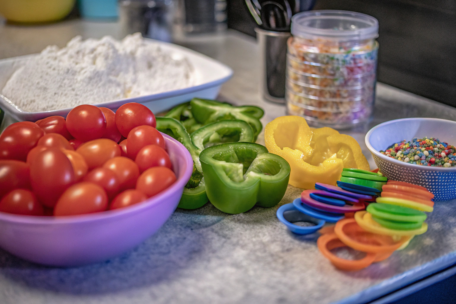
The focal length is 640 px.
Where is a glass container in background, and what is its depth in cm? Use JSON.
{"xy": [331, 67], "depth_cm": 67.0}
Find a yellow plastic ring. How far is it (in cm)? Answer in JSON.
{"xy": [381, 229], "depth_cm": 49.8}
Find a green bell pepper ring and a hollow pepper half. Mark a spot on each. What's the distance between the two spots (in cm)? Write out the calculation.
Green bell pepper ring: at (197, 177), depth ≈ 58.8 cm
Hollow pepper half: at (313, 151), depth ≈ 62.3 cm
Difference in the image plane ≈ 11.3 cm
Depth difference = 62.3 − 58.8 = 3.5 cm
Straight-line distance = √(difference in the image plane² + depth difference²) = √(11.3² + 3.5²) = 11.8 cm
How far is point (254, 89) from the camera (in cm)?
85.7
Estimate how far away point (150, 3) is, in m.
0.984
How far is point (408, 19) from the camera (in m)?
0.778
